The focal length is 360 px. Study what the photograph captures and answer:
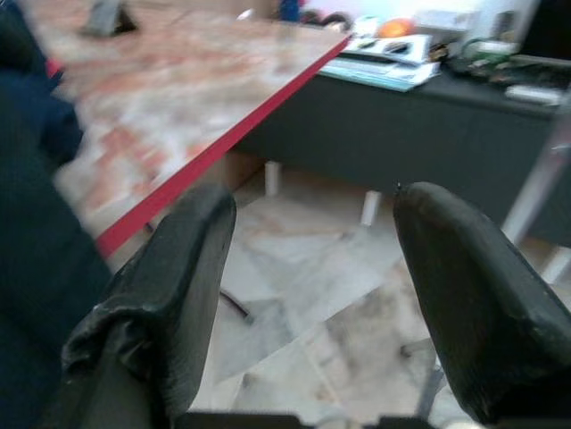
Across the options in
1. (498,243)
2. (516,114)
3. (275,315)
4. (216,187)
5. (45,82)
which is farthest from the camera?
(275,315)

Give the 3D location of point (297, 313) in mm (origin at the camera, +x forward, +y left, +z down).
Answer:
(1031, -35, 289)

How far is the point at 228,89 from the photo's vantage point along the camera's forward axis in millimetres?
402

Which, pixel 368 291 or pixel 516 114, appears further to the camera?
pixel 368 291

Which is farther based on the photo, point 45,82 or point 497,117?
point 497,117

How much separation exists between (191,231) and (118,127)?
0.970 ft

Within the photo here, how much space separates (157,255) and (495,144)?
1.01m

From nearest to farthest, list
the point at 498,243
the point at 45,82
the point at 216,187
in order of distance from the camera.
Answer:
1. the point at 498,243
2. the point at 216,187
3. the point at 45,82

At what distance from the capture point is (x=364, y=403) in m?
0.84

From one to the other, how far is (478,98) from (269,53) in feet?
2.01

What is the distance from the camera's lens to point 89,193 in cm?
24.6

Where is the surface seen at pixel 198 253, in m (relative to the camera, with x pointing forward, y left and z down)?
(0.066, 0.016, 0.008)

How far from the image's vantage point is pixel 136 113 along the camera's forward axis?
13.51 inches

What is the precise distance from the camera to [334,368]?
35.59 inches

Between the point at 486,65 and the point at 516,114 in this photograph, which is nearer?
the point at 516,114

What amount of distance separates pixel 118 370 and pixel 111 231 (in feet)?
0.60

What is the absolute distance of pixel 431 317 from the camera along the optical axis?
8.3 cm

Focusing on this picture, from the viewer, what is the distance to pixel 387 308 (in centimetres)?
105.8

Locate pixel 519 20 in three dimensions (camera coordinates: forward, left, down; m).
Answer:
(1.051, -0.685, -0.558)

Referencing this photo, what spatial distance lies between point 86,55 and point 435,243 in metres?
0.53

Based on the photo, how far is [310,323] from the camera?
100.8 centimetres

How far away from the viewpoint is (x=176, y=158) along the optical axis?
0.935ft

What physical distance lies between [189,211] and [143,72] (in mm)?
422
